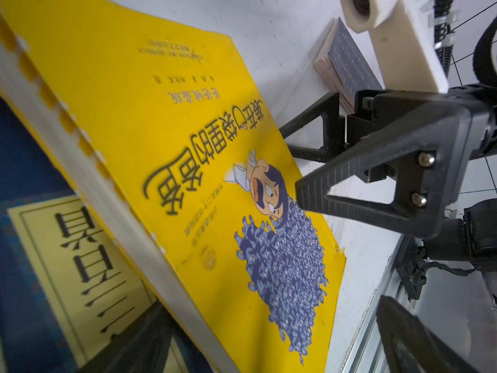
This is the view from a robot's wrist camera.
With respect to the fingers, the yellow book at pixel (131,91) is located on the left.
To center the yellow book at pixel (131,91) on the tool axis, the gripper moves 53 mm left and 83 mm up.
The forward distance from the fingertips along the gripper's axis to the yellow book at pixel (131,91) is 24 mm.
